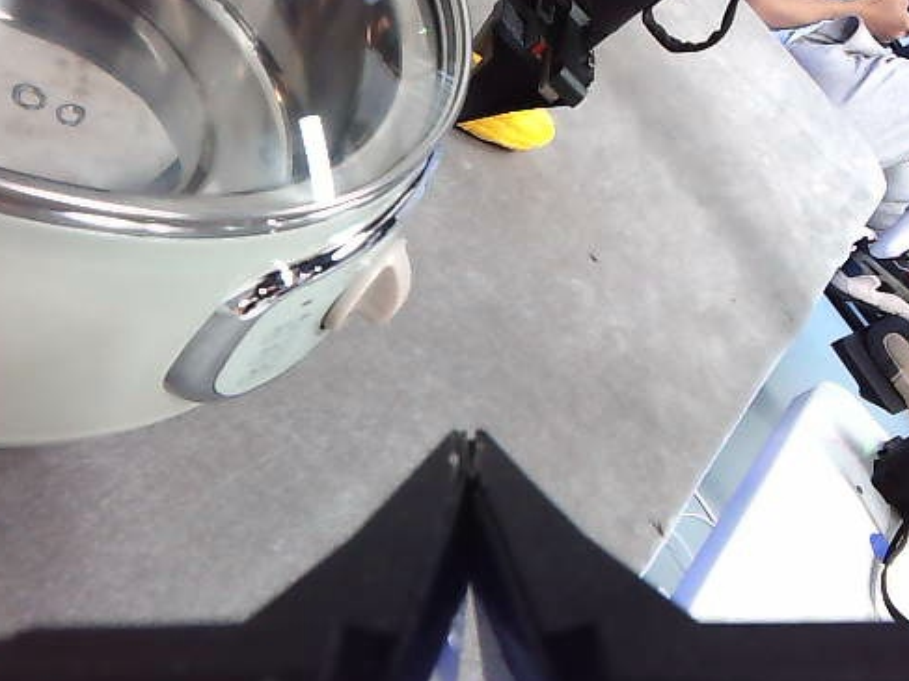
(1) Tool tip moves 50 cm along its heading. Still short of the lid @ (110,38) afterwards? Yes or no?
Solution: no
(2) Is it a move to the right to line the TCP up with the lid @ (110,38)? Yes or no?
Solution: no
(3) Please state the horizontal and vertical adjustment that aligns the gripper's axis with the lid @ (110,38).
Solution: left: 14.4 cm, then up: 4.7 cm
